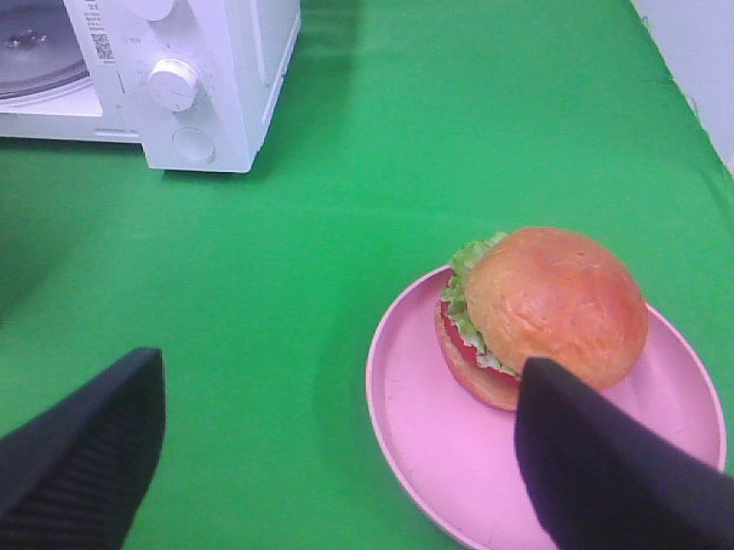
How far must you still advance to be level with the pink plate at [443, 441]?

19.2 centimeters in the pointing direction.

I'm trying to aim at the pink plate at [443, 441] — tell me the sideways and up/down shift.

6.2 centimeters right and 17.1 centimeters down, then it's aligned.

